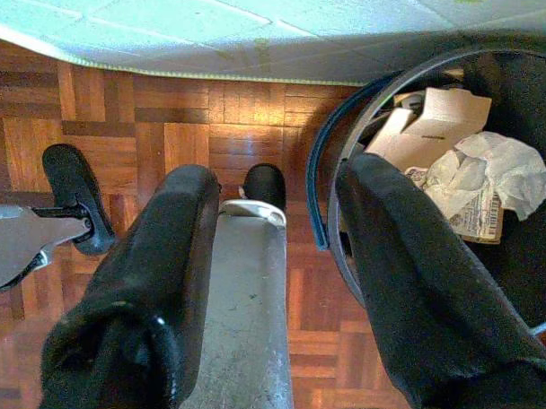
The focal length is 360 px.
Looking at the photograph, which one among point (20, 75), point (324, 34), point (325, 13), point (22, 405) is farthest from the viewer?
point (22, 405)

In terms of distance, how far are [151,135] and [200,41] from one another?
0.306 metres

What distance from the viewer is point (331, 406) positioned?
72.9cm

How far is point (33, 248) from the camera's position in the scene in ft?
1.515

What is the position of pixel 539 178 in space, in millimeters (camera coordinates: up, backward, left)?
(28, -377, -286)

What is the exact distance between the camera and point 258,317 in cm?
15.5

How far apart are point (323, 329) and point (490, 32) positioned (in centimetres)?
56.1

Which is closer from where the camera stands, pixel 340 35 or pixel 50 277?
pixel 340 35

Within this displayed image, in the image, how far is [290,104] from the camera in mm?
597

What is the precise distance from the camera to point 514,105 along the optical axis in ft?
1.215

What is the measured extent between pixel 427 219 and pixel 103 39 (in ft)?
1.319

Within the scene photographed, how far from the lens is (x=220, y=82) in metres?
0.595

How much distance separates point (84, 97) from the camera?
606 mm

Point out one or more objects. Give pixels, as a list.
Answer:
- round black waste bin [528,99]

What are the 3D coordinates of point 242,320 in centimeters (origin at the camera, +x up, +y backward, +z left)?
(-4.9, -15.1, 1.3)

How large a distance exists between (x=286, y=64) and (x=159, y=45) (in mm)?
158

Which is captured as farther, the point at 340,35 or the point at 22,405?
the point at 22,405

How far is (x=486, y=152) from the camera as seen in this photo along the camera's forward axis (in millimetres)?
396
